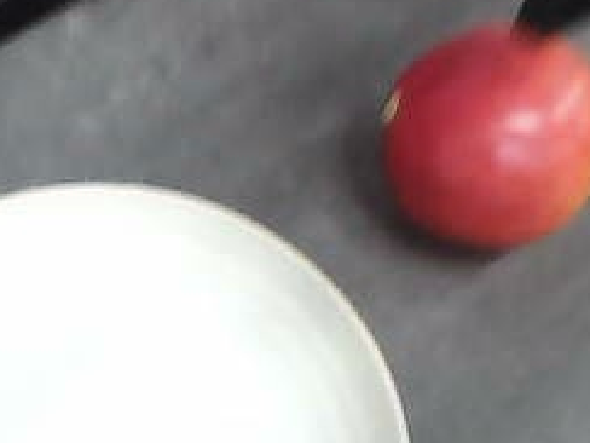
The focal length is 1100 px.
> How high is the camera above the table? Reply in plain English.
The camera is 36.5 centimeters above the table.
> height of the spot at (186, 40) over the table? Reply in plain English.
The spot at (186, 40) is 0.0 centimeters above the table.
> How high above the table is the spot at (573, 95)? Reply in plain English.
Relative to the table, the height of the spot at (573, 95) is 7.0 centimeters.
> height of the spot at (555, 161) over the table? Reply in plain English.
Measured up from the table, the spot at (555, 161) is at 6.2 centimeters.
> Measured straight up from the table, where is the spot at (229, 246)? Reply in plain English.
Measured up from the table, the spot at (229, 246) is at 1.9 centimeters.
